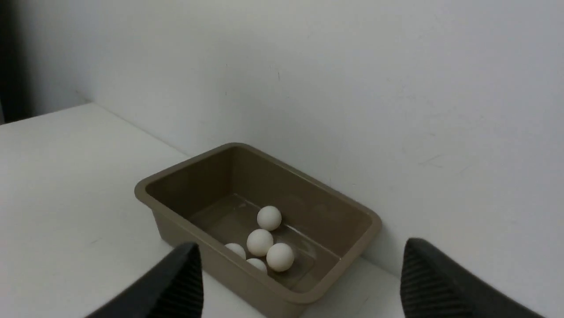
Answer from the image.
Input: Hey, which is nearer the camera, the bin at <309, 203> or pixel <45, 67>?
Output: the bin at <309, 203>
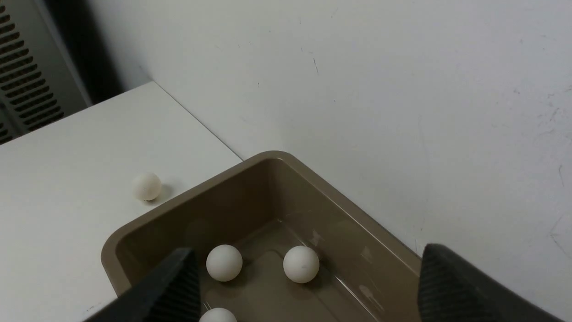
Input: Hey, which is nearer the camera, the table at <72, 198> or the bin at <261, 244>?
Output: the bin
